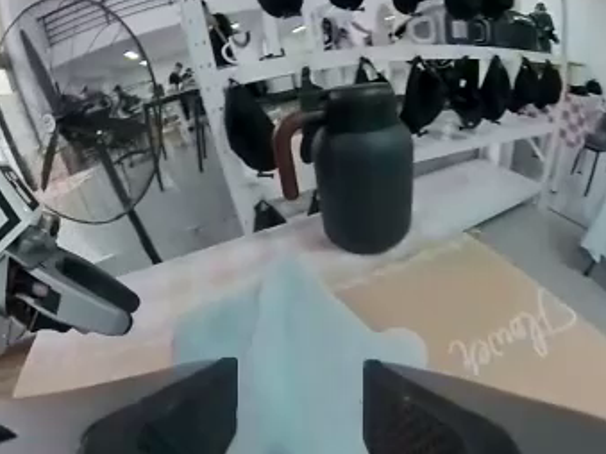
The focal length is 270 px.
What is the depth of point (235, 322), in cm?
30.5
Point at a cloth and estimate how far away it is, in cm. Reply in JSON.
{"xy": [292, 367], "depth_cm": 24.4}
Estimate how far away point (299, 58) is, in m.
0.698
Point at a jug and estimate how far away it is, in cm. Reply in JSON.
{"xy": [360, 142], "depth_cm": 29.8}
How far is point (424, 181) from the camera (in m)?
1.760
